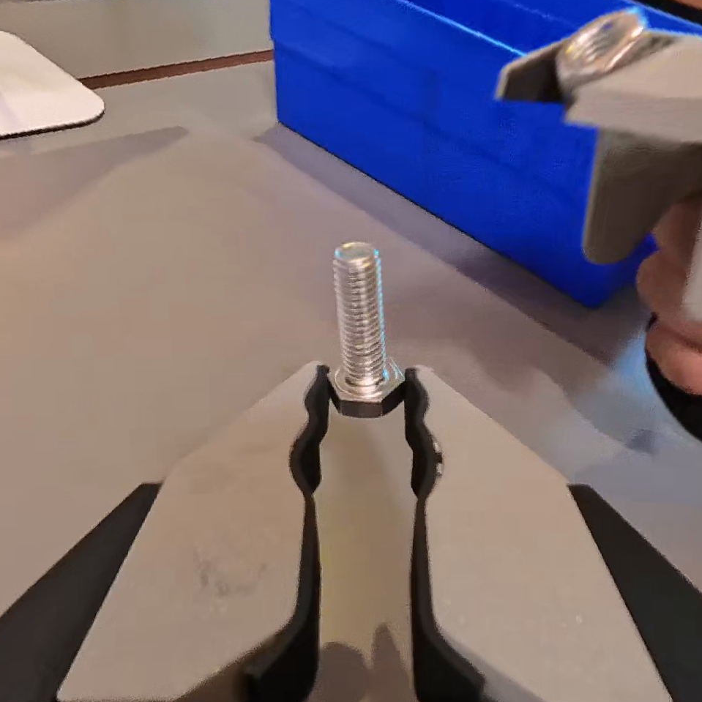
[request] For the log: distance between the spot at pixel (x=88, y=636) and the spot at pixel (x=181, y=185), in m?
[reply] 0.330 meters
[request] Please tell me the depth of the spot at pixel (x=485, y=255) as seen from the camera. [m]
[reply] 0.359 meters
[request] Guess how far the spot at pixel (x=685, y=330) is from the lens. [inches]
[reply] 7.4 inches
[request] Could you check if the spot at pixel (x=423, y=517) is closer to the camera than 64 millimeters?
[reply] no
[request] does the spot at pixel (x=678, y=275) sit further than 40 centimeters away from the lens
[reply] no
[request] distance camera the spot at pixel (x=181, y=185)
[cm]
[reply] 36.5 centimeters
